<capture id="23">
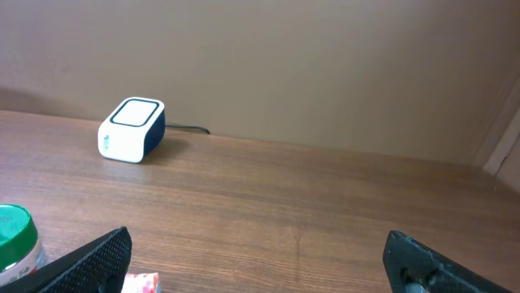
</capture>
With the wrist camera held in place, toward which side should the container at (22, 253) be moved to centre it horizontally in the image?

Right.

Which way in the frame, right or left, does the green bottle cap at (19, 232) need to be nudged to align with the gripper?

Right.

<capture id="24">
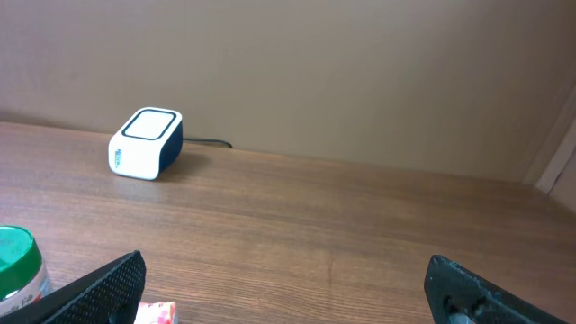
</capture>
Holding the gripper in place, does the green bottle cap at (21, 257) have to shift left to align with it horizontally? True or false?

False.

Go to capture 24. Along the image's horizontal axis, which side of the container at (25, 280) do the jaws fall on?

Right.

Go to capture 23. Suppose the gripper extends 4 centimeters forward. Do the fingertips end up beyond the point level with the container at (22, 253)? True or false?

False.

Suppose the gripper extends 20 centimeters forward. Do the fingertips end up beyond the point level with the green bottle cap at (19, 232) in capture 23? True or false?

True.

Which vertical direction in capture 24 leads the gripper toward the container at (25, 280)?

Down.

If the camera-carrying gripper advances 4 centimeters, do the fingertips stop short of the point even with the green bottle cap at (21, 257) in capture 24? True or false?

True.

